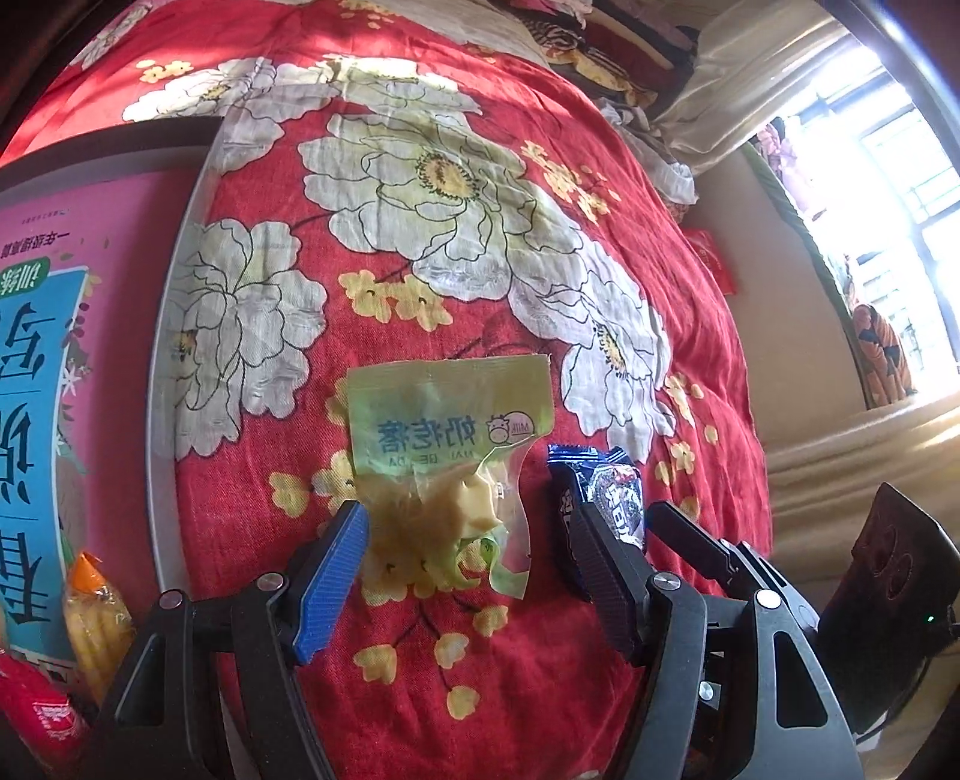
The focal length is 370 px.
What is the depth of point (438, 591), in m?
0.130
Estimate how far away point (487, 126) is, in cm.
23.9
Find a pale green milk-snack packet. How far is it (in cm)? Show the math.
Location: (447, 456)
Endpoints: (448, 360), (460, 588)
Span in pixels = sqrt((460 - 448)**2 + (588 - 360)**2) = 228 px
Real span ~ 8.6 cm
Distance from the camera = focal length * real span / span in pixels = 370 * 8.6 / 228 = 14.0 cm
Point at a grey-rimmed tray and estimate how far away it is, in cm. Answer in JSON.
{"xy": [165, 336], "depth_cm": 9.5}
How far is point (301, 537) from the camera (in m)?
0.114
